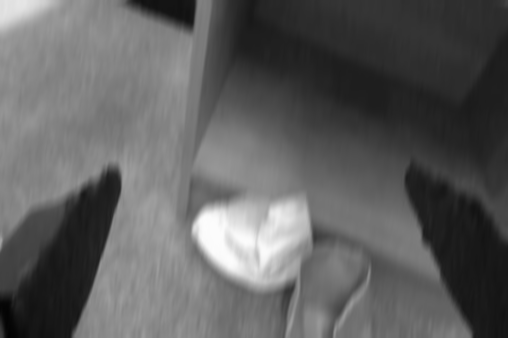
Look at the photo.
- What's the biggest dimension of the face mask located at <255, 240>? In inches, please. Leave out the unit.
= 5.1
